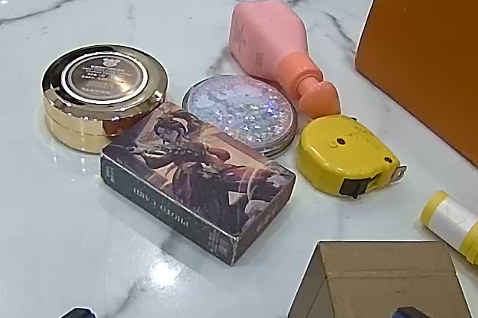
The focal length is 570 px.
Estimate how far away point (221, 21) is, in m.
0.425
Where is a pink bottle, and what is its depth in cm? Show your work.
Location: (275, 49)
Edge pixels: (251, 76), (308, 48)
Span in the image = √((308 − 251)² + (76 − 48)²) = 64 px
Actual span ≈ 4.2 cm
Depth = focal length × actual span ÷ span in the image = 570 × 4.2 ÷ 64 = 37.4 cm
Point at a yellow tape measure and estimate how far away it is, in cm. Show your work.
Location: (344, 155)
Edge pixels: (306, 125), (374, 190)
Span in the image = √((374 − 306)² + (190 − 125)²) = 94 px
Actual span ≈ 5.3 cm
Depth = focal length × actual span ÷ span in the image = 570 × 5.3 ÷ 94 = 32.1 cm
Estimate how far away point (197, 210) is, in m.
0.260
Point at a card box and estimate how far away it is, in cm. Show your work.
Location: (194, 180)
Edge pixels: (123, 134), (269, 224)
Span in the image = √((269 − 123)² + (224 − 134)²) = 172 px
Actual span ≈ 8.8 cm
Depth = focal length × actual span ÷ span in the image = 570 × 8.8 ÷ 172 = 29.2 cm
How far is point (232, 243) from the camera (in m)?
0.255
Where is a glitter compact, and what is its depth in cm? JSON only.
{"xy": [241, 113], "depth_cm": 32.8}
